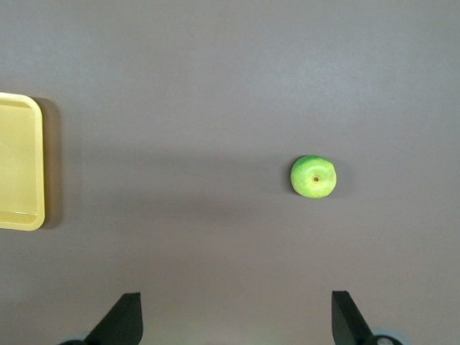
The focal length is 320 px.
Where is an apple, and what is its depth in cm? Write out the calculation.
Pixel: (312, 176)
Opposite edges: (290, 177), (336, 177)
Apparent span = 336 − 290 = 46 px
Physical span ≈ 7.9 cm
Distance from the camera = focal length × physical span / apparent span = 320 × 7.9 / 46 = 55.0 cm
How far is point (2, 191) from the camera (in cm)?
64.8
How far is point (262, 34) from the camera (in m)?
0.576
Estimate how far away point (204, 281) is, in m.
0.680
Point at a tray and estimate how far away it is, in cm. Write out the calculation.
Pixel: (16, 128)
Opposite edges: (17, 94), (17, 229)
Apparent span = 229 − 94 = 135 px
Physical span ≈ 26.1 cm
Distance from the camera = focal length × physical span / apparent span = 320 × 26.1 / 135 = 61.9 cm
